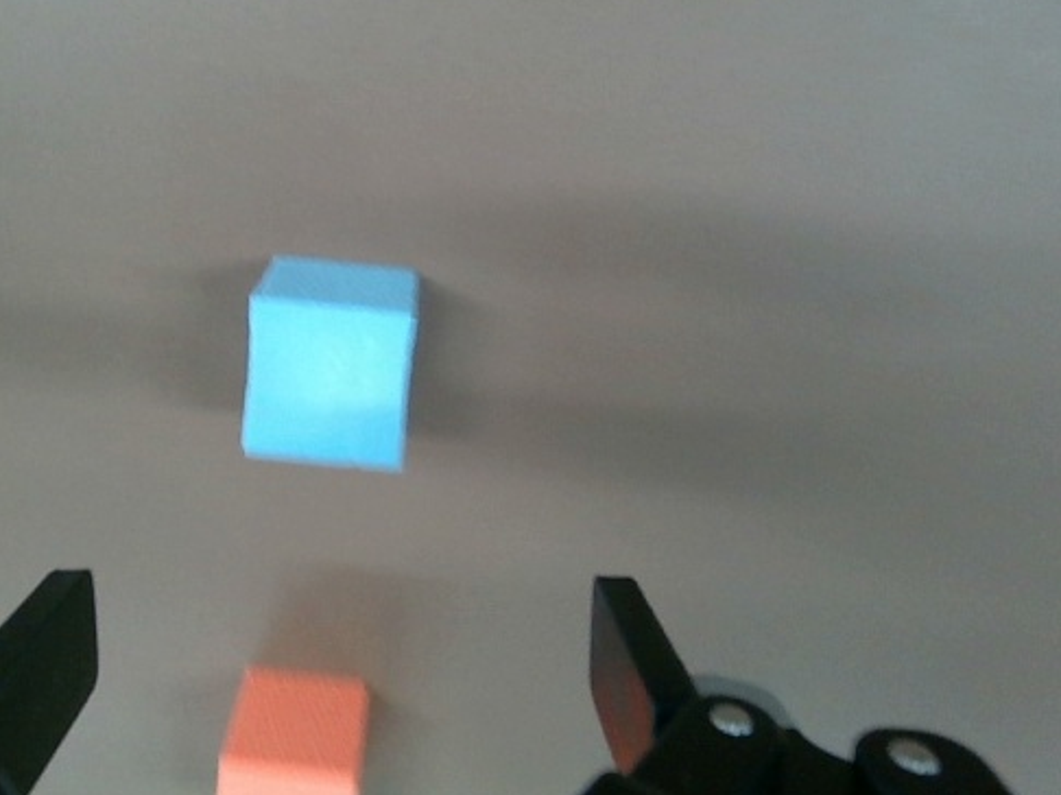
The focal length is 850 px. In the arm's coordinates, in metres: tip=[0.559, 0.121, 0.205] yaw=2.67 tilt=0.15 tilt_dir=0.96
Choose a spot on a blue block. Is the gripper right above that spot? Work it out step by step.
Blue block: pixel (332, 365)
Going straight down, the gripper lands at: (381, 348)
Error right in the image: about -0.018 m
Error up in the image: about -0.007 m
Image right, in the arm's axes = (cos(yaw), sin(yaw)) = (cos(2.67), sin(2.67)) = (-0.891, 0.454)
Image up, in the arm's axes = (-sin(yaw), cos(yaw)) = (-0.454, -0.891)
Move = error right * image right + error up * image up = -0.018 * (-0.891, 0.454) + (-0.007) * (-0.454, -0.891) = (0.019, -0.002) m
Target = tip + move = (0.559, 0.121) + (0.019, -0.002) = (0.578, 0.119) m
Distance to move = sqrt(0.019^2 + (-0.002)^2) = 0.019 m
Lined up (within 0.02 m)? 0.019 < 0.02, so yes
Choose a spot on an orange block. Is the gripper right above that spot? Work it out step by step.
Orange block: pixel (295, 745)
Going straight down, the gripper lands at: (381, 348)
Error right in the image: about -0.043 m
Error up in the image: about -0.197 m
Image right, in the arm's axes = (cos(yaw), sin(yaw)) = (cos(2.67), sin(2.67)) = (-0.891, 0.454)
Image up, in the arm's axes = (-sin(yaw), cos(yaw)) = (-0.454, -0.891)
Move = error right * image right + error up * image up = -0.043 * (-0.891, 0.454) + (-0.197) * (-0.454, -0.891) = (0.128, 0.156) m
Target = tip + move = (0.559, 0.121) + (0.128, 0.156) = (0.687, 0.277) m
Distance to move = sqrt(0.128^2 + 0.156^2) = 0.202 m
Lined up (within 0.02 m)? 0.202 >= 0.02, so no
